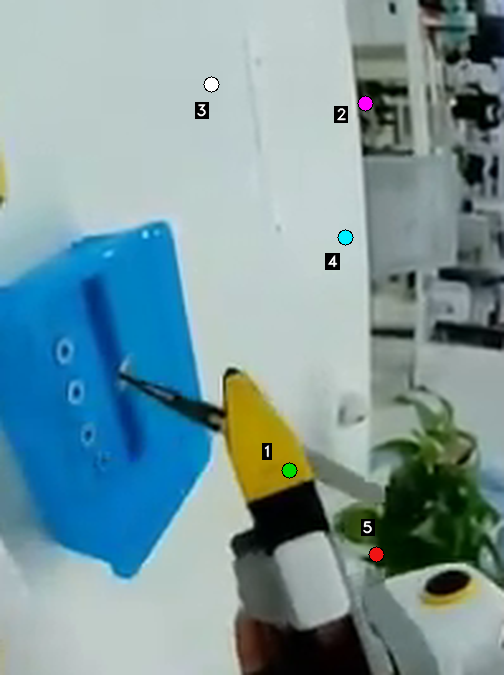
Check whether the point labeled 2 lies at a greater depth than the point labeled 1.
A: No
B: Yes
B
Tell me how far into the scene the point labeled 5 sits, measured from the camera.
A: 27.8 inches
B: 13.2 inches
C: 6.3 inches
A
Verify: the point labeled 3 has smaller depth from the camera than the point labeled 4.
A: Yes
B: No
A
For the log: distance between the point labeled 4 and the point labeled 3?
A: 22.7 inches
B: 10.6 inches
A
